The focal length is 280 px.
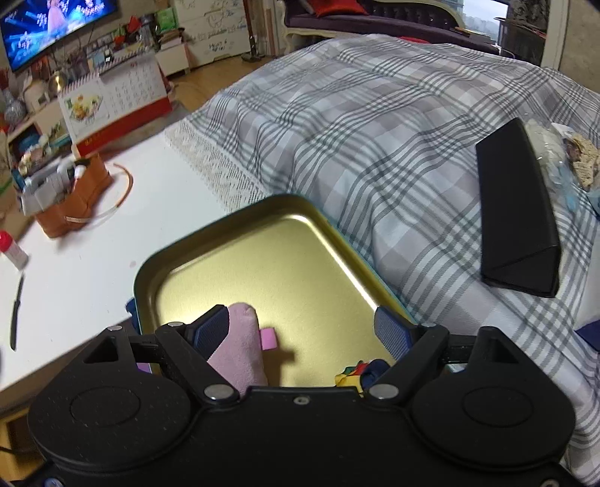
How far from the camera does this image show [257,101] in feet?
1.297

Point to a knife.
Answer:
(15, 311)

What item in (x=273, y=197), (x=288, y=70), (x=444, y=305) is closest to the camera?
(x=444, y=305)

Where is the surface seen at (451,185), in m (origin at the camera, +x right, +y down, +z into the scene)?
(0.133, -0.054, 0.223)

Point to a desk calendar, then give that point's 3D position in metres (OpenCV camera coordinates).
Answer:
[113, 109], at (-0.406, -0.290, 0.444)

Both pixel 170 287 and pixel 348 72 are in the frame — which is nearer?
pixel 170 287

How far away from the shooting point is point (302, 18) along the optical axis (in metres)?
1.495

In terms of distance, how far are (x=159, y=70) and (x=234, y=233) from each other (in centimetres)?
47.8

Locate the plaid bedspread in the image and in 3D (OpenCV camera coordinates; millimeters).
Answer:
[375,131], at (77, -120, 274)

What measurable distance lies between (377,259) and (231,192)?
22.6 centimetres

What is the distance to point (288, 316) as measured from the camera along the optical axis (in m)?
0.241

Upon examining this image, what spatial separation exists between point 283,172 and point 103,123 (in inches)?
18.07

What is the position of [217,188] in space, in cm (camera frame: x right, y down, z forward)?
(-12.2, -8.0, 38.0)

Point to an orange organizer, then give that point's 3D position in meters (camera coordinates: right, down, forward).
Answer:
(71, 199), at (-0.375, -0.074, 0.335)

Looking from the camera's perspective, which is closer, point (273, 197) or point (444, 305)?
point (444, 305)

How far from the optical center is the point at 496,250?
0.161 metres

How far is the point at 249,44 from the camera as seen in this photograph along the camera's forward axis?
6.651 feet

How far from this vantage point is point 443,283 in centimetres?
18.1

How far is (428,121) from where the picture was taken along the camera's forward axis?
0.921ft

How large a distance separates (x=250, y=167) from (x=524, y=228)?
0.330 m

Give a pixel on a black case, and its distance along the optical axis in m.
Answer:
(518,221), 0.152 m

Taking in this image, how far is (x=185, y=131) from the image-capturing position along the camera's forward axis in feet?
1.595
